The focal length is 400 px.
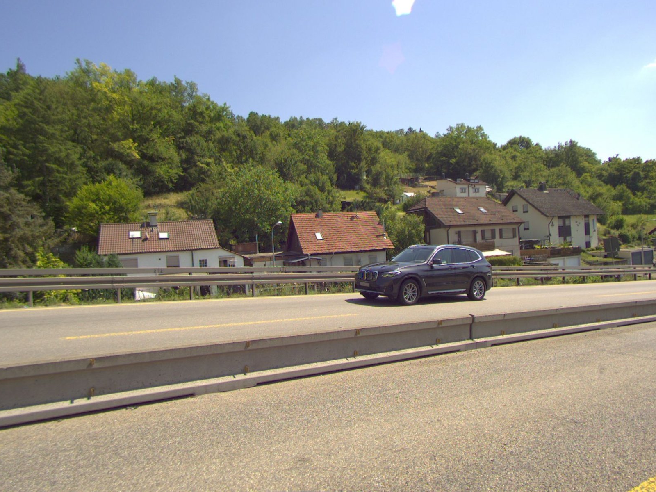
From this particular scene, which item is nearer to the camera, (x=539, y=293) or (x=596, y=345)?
(x=596, y=345)

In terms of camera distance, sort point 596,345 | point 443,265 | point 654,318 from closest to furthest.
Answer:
point 596,345 → point 654,318 → point 443,265

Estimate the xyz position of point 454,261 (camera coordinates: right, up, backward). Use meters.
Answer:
(3.76, -0.45, -12.26)

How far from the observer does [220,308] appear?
947 centimetres

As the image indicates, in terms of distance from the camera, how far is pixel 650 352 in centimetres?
623

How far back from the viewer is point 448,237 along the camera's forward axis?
4900 centimetres

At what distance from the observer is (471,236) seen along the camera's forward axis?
50608mm

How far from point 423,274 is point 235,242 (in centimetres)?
3857

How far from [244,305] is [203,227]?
3366 centimetres

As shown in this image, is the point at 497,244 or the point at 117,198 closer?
the point at 117,198

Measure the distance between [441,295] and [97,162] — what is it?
197ft

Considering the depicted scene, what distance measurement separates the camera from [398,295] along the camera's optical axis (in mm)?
12708

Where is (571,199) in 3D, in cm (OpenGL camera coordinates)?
(4142, 763, -7137)

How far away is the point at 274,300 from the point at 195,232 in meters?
32.1

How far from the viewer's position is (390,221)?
49.3 metres

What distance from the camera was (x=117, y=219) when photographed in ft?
148

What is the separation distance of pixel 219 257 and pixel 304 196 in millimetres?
17571

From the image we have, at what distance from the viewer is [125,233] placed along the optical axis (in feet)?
126

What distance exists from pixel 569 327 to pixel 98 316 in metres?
9.31

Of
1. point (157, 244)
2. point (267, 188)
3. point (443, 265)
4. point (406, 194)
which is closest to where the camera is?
point (443, 265)

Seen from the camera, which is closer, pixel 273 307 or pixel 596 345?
pixel 596 345

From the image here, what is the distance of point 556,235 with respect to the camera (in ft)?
220

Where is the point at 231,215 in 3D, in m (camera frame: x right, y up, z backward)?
(-12.81, 3.91, -52.54)
